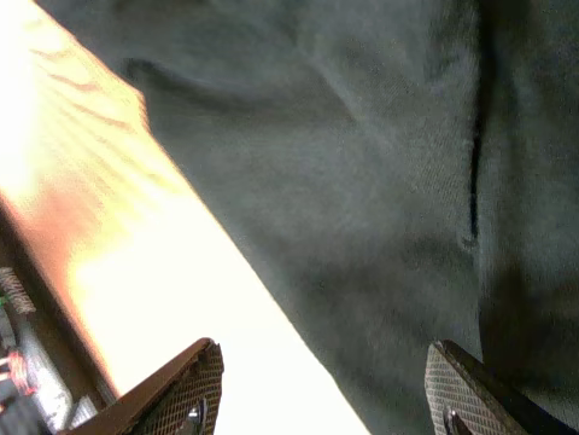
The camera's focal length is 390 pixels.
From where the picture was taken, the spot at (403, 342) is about 0.128m away.
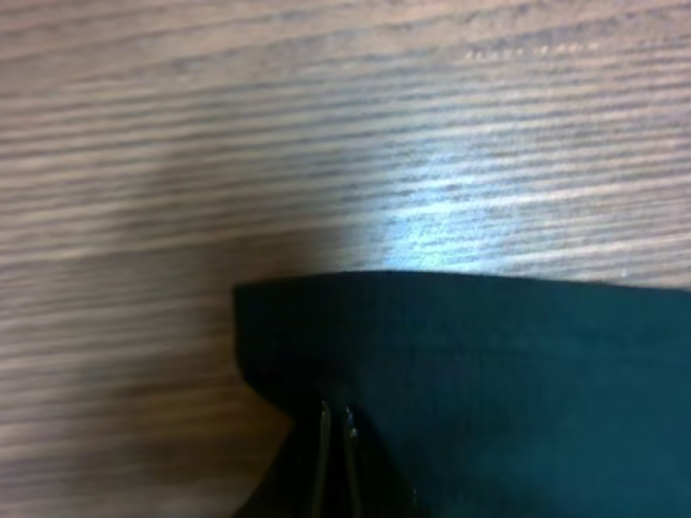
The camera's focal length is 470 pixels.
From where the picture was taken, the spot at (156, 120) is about 0.103m away.
